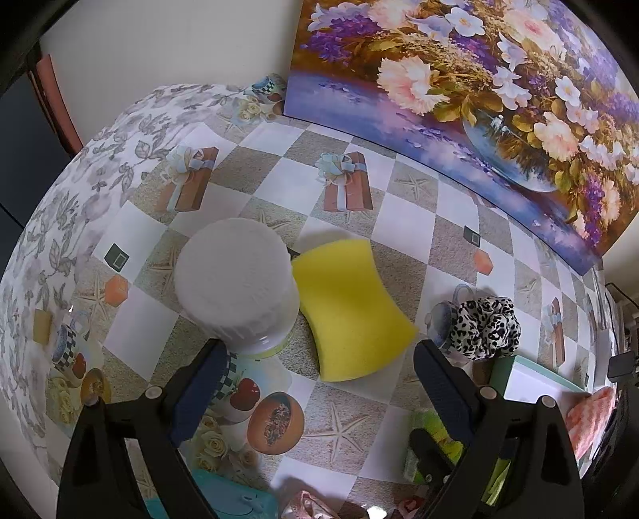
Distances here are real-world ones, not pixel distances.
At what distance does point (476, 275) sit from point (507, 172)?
157 mm

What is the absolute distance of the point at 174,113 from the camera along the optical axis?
291mm

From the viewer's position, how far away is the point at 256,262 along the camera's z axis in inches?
3.67

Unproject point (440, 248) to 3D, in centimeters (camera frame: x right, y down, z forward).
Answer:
(12.5, -2.6, 22.8)

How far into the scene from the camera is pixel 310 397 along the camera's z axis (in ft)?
0.548

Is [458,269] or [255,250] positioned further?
[458,269]

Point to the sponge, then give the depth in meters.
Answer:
(348, 308), 0.166 meters

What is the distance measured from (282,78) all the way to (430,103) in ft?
0.806

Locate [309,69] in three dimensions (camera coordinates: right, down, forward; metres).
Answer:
(-0.011, -0.258, 0.228)

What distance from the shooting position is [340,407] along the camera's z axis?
165mm

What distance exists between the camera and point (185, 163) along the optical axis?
0.227 metres

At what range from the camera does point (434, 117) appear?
22.5 centimetres

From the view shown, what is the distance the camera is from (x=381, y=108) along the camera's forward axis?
0.243 m

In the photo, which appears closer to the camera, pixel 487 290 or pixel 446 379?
pixel 446 379

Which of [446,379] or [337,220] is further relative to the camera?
[337,220]

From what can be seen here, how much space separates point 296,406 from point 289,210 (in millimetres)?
172

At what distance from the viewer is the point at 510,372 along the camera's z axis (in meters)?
0.151

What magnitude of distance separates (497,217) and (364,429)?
0.301 metres
